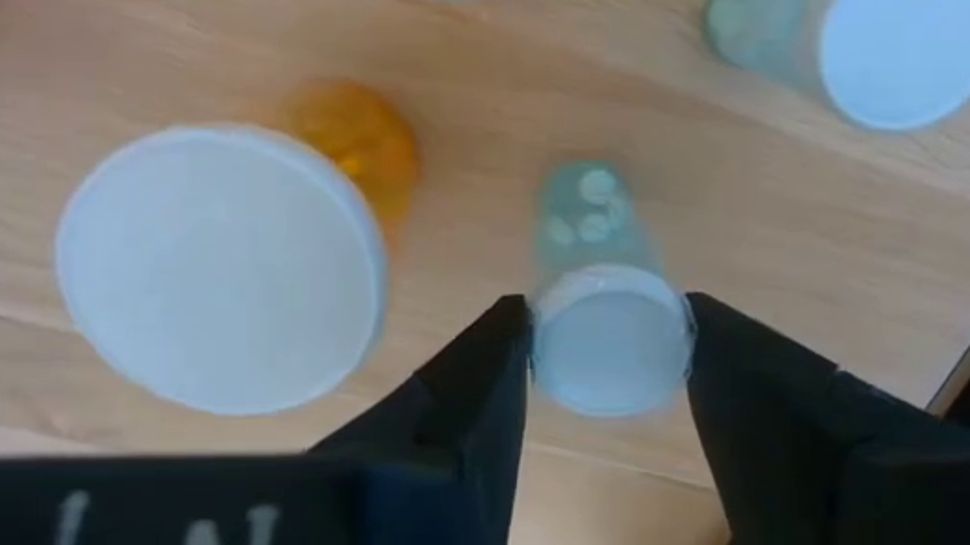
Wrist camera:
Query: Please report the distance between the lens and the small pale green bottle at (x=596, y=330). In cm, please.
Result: 9.7
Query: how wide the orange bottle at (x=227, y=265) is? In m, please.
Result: 0.043
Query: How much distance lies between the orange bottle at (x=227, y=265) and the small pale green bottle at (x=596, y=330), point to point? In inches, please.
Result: 2.2
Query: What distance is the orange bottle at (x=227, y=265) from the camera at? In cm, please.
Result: 8.4
